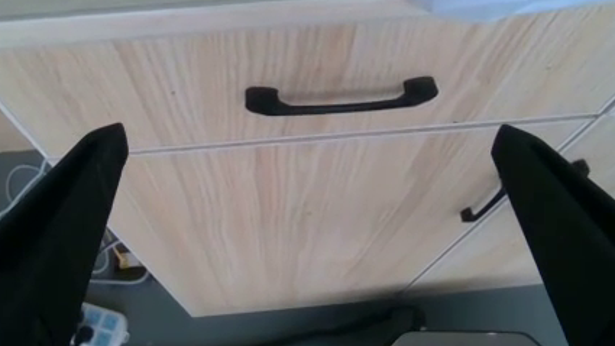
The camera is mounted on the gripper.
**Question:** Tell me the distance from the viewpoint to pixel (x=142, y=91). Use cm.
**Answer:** 29.5 centimetres

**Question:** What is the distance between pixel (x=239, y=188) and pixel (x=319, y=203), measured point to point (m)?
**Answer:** 0.095 metres

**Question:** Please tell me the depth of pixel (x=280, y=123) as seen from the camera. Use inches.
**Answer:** 13.9 inches

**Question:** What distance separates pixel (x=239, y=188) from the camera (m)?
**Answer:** 0.446 metres

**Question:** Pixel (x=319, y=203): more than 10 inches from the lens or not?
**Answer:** yes

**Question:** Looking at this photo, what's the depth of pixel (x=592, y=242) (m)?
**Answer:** 0.092 metres

